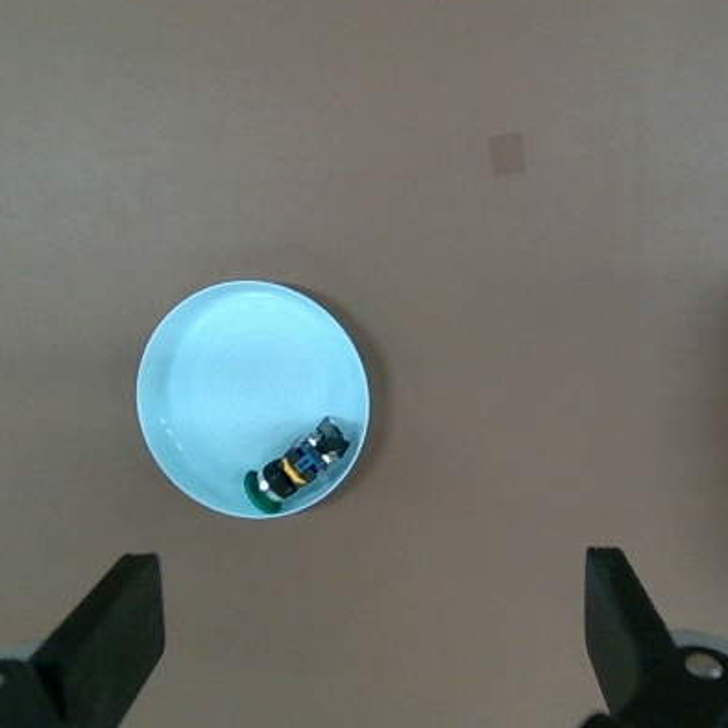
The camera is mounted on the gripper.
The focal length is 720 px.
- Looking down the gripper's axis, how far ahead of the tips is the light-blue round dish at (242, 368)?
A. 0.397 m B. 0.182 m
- A.
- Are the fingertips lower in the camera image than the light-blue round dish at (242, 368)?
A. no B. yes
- B.
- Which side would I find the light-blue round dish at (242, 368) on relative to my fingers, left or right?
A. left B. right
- A.
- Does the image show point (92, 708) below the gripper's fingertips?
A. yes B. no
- A.
